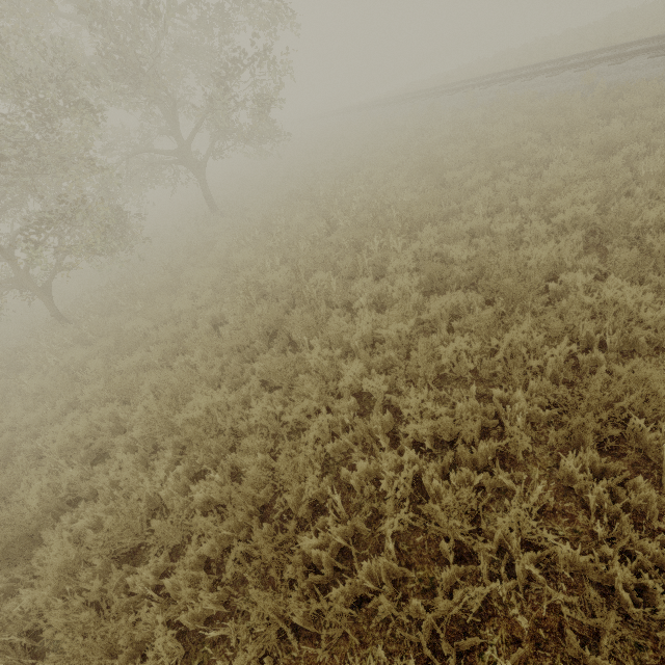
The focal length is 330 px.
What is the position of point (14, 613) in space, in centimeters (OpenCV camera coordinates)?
(-343, 303, 359)

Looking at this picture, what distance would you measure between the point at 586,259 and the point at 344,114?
3129 centimetres

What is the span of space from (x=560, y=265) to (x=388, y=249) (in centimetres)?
324

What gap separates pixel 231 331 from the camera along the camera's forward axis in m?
7.29

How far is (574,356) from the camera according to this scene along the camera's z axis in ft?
14.0

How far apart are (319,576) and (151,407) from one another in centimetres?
375

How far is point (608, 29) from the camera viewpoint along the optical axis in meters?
18.3

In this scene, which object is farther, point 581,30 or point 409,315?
point 581,30

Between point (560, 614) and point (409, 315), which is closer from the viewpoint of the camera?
point (560, 614)

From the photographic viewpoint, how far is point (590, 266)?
5133 millimetres

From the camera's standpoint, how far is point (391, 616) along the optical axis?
9.09ft

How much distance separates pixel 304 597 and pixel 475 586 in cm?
160

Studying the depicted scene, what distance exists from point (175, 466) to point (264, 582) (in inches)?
91.4

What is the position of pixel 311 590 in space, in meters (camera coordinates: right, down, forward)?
(-0.21, 2.49, 3.21)

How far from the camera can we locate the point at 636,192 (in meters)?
5.96

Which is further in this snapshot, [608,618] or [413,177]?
[413,177]

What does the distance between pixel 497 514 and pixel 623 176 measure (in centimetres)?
658

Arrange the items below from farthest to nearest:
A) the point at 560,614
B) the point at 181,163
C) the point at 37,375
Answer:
1. the point at 181,163
2. the point at 37,375
3. the point at 560,614

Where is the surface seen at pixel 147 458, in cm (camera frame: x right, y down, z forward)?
(-306, 208, 548)

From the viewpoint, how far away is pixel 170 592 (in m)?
3.50

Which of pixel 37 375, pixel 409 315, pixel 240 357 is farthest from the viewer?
pixel 37 375

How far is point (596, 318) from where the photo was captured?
422 cm
